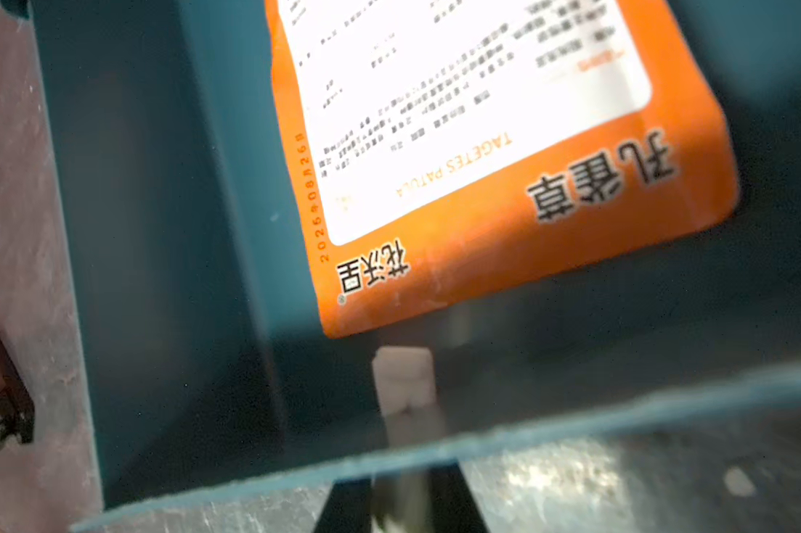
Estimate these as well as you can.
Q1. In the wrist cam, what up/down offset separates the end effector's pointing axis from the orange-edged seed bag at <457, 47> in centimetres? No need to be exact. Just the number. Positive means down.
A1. -7

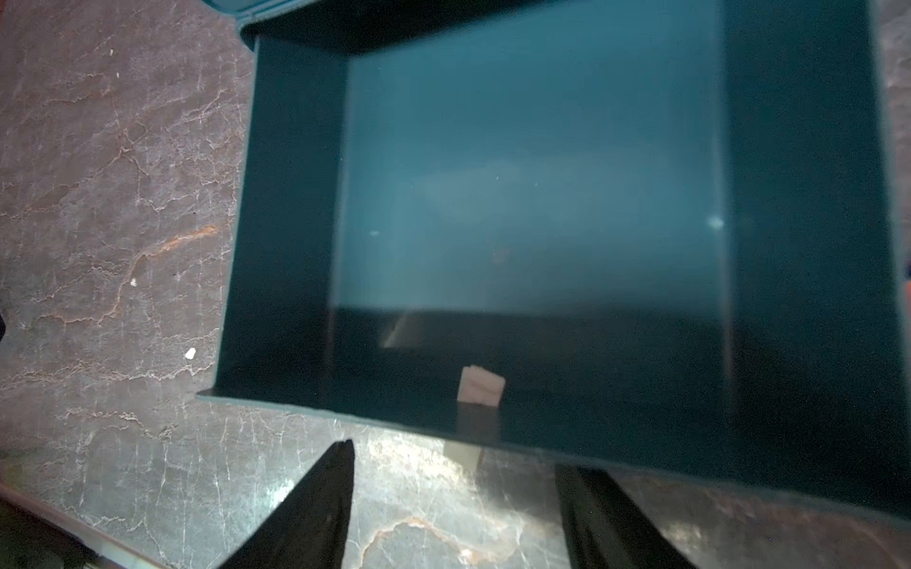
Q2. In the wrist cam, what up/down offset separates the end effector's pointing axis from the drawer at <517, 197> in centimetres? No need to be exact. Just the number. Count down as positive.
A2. -5

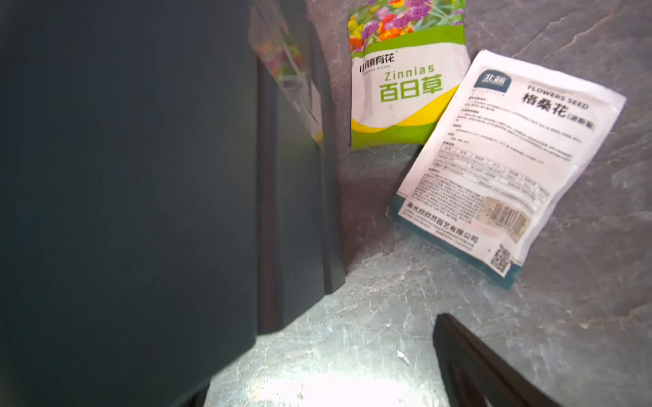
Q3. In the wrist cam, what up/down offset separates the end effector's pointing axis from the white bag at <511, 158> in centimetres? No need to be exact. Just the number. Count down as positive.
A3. -3

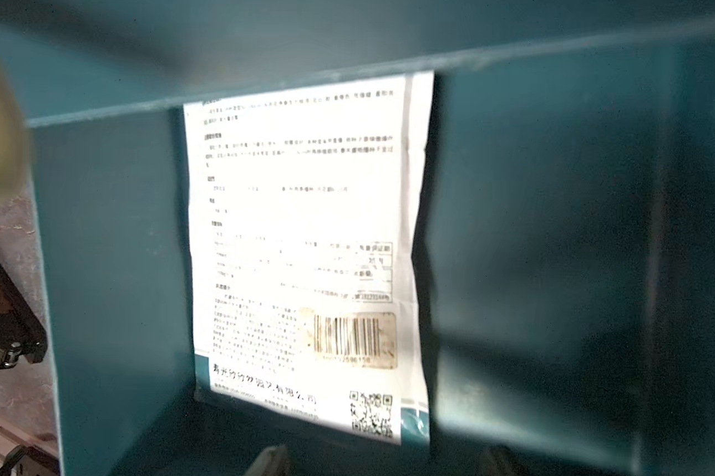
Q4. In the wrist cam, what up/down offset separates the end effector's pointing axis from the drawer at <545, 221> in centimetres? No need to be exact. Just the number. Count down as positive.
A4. -5

